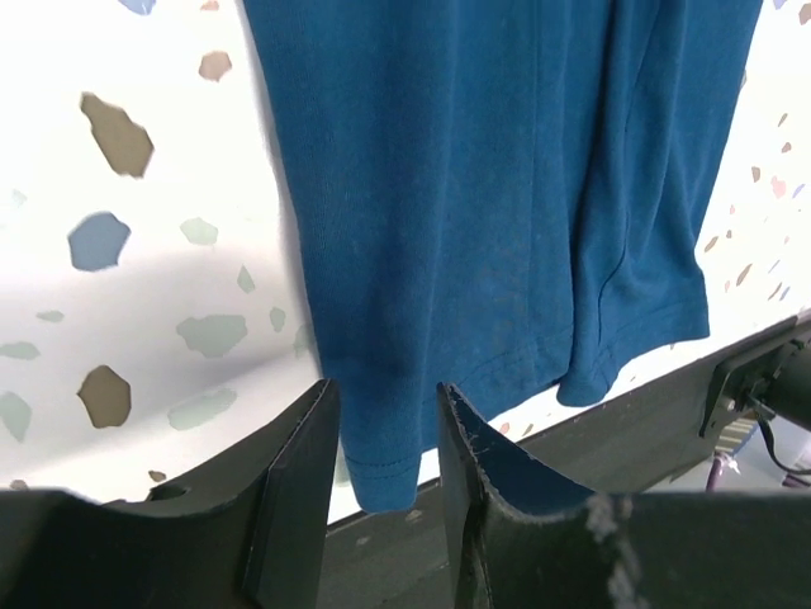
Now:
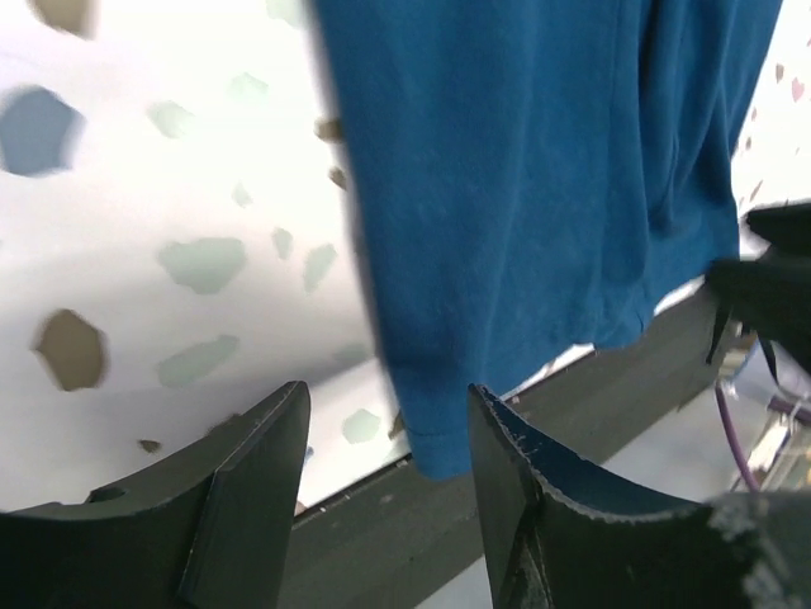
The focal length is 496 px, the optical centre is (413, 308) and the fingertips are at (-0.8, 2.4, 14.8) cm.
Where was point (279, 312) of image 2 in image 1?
[271, 374]
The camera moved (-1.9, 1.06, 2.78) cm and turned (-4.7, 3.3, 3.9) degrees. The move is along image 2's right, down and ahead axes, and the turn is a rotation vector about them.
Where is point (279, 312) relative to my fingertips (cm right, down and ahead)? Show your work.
In image 1: (271, 374)
Lens distortion: small
Without the rotation = (271, 374) rotated by (4.7, -3.3, -3.9) degrees = (244, 344)
Parallax in x = 244 - 279 = -35 px
Pixels from centre = 244 - 413 = -169 px
Depth = (focal length · move right - pixels from centre · move ahead) / parallax = (496 · (-1.9) - (-169) · 2.78) / (-35) = (-942.4 - (-469.82)) / (-35) = -472.58 / (-35) = 13.5 cm
Right of the camera = (x - centre x) · depth / focal length = (279 - 413) · 13.5 / 496 = -3.6 cm
Down from the camera = (y - centre y) · depth / focal length = (312 - 308) · 13.5 / 496 = 0.1 cm
Offset = (right, down, depth) - fingertips = (-3.6, 0.1, 13.5) - (-0.8, 2.4, 14.8) = (-2.8, -2.3, -1.3) cm
Between the fingers? no
